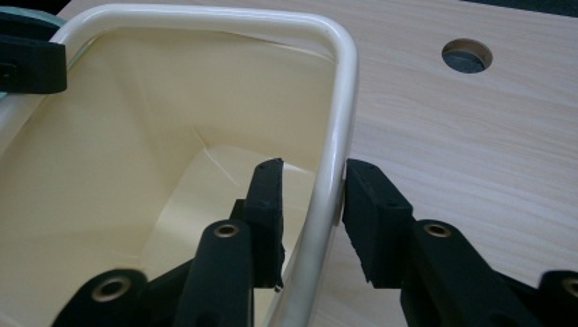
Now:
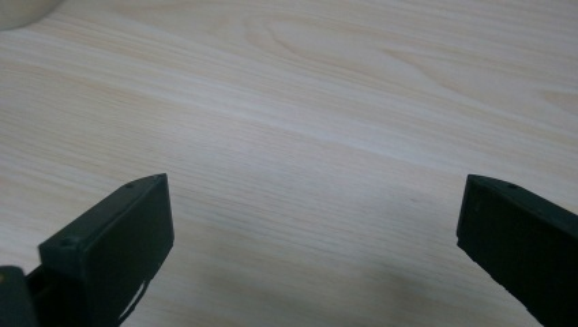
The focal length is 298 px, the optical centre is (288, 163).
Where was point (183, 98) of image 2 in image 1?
out of view
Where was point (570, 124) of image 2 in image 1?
out of view
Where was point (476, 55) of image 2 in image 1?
out of view
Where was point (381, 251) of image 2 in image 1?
out of view
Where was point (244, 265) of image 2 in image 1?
out of view
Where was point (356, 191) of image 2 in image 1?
out of view
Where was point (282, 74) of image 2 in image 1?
out of view
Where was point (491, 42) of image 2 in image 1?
out of view
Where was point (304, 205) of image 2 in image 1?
out of view
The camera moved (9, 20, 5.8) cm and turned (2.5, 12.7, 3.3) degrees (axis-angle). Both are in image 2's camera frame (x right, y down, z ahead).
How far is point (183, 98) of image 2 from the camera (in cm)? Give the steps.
In image 1: out of view, so can't triangulate
Estimated depth: about 14.4 cm
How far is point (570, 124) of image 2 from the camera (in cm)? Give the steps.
In image 1: out of view, so can't triangulate
Estimated depth: about 15.1 cm
